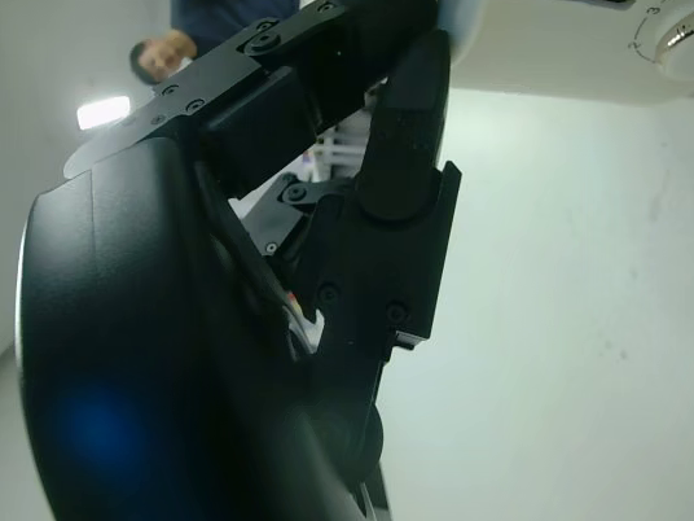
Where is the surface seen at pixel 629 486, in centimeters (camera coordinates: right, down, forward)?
(13.8, 11.0, 20.2)

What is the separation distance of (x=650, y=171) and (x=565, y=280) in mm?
76

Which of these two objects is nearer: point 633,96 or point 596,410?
point 633,96

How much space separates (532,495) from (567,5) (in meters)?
0.27

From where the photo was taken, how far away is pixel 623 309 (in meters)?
0.21

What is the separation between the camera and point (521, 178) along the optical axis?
0.28 metres

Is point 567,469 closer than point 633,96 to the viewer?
No

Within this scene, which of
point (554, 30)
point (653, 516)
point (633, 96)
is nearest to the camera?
point (554, 30)

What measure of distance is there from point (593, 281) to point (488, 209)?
0.11 metres

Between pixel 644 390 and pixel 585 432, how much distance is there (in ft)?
0.15

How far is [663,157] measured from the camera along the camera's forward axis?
0.625ft

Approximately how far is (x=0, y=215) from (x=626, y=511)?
362.9 cm

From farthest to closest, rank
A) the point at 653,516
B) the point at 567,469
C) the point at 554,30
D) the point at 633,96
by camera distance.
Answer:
the point at 567,469
the point at 653,516
the point at 633,96
the point at 554,30

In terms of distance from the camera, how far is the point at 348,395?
0.08 metres

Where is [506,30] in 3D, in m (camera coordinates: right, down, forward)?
(0.051, -0.073, 0.124)

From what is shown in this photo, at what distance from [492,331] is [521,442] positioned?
0.08 m

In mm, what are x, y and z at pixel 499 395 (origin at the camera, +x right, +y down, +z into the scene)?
(111, 99, 298)

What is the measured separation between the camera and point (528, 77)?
0.14m

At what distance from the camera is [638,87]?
0.15 m

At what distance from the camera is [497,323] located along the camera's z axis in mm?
304

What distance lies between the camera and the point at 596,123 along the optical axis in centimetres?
22.5

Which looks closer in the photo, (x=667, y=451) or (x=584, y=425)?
(x=667, y=451)

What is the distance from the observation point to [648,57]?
13.0 cm
